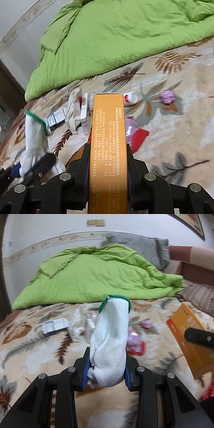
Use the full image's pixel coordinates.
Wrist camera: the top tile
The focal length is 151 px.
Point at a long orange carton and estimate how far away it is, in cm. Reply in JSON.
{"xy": [108, 150], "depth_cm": 9.8}
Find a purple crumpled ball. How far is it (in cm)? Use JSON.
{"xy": [168, 96], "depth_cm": 28.8}
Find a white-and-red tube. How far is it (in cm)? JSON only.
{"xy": [130, 98], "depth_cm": 33.8}
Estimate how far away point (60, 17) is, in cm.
71.8
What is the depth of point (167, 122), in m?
0.26
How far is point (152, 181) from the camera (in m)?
0.07
